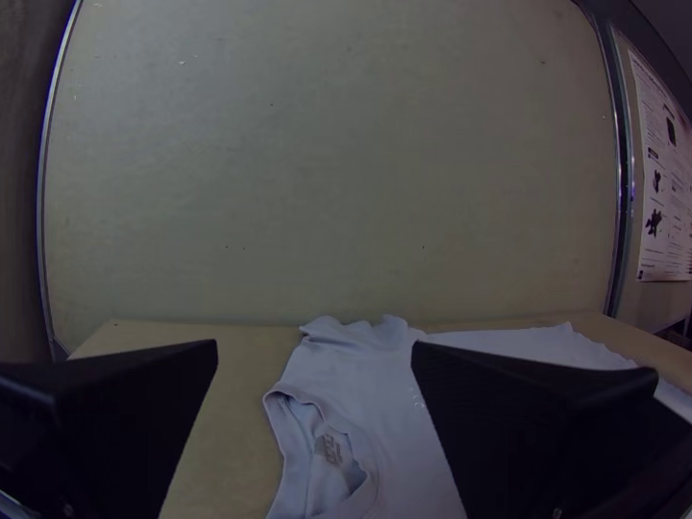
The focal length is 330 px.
What is the depth value of point (393, 338)? Answer in centimetres. Reply in plain English. Roughly 50.6 cm from the viewpoint.
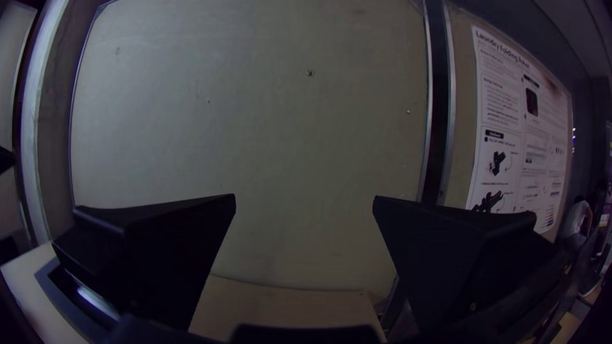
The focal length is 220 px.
What is the depth value of point (364, 121)? Answer in centimetres. Reply in plain English. Roughly 60.0 cm from the viewpoint.
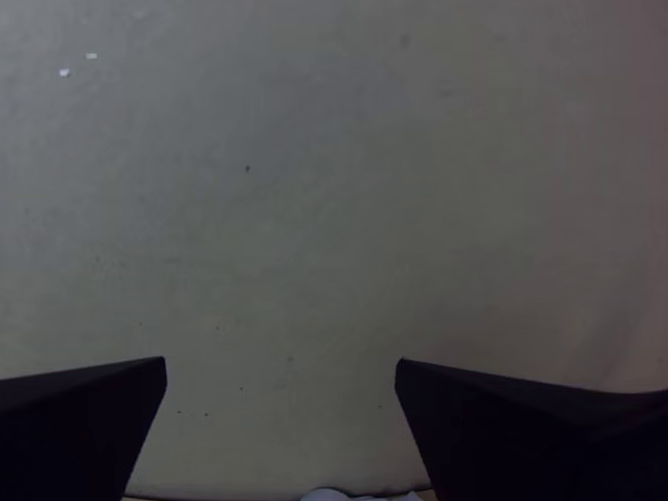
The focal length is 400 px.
What is the depth value of point (312, 266)? Answer in centimetres. Reply in plain English. Roughly 36.8 cm from the viewpoint.
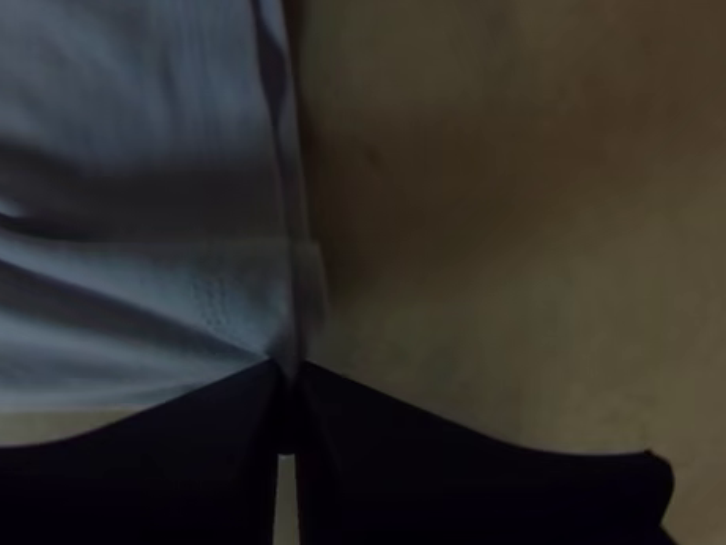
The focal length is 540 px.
What is the depth value of point (252, 0)? Answer in centimetres. Reply in plain English. Roughly 11.2 cm from the viewpoint.
